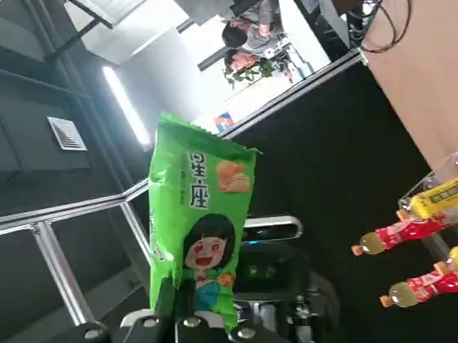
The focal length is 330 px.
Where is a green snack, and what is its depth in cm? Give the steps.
Position in the image: (202, 171)
Opposite edges: (150, 215), (243, 226)
Apparent span = sqrt((243 - 150)^2 + (226 - 215)^2) = 94 px
Actual span ≈ 4.2 cm
Distance = focal length * actual span / apparent span = 330 * 4.2 / 94 = 14.7 cm
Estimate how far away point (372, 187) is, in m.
1.204
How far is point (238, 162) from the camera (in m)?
0.150
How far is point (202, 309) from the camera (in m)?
0.149
